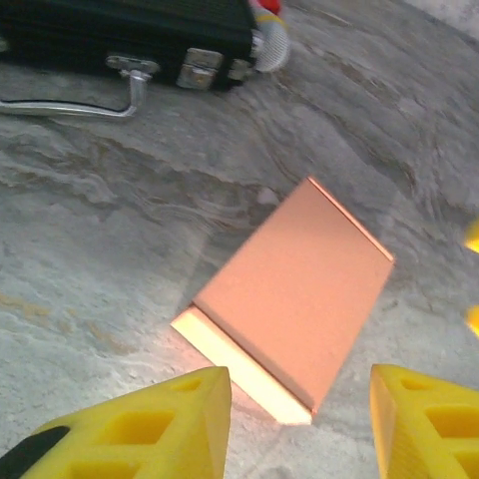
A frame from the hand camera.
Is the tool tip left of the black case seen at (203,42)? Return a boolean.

false

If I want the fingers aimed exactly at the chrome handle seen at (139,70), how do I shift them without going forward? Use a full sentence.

Move the gripper 11.9 cm to the left and 6.1 cm up.

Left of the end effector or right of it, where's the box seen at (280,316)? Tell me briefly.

From what I can see, left.

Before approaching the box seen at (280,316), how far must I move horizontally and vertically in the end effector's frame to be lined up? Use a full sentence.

It's 1.1 cm to the left and 8.1 cm down in the gripper's frame.

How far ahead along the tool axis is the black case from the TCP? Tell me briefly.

26.2 cm forward.

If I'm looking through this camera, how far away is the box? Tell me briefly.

It's about 25.1 cm away.

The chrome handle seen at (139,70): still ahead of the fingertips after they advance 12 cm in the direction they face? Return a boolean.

true

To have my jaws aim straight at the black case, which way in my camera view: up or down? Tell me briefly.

The gripper should go up.

